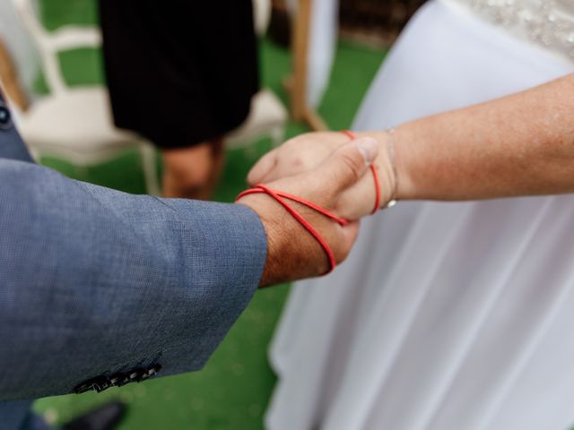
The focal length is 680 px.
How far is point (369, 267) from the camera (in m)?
0.790
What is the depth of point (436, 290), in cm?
71.5
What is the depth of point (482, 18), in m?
0.672
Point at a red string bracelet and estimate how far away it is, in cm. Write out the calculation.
Location: (300, 217)
Endpoints: (258, 184), (335, 262)
Span in pixels = √((335 − 258)² + (262 − 184)²) = 110 px
Physical span ≈ 9.0 cm
Distance = focal length × physical span ÷ span in pixels = 680 × 9.0 ÷ 110 = 55.6 cm
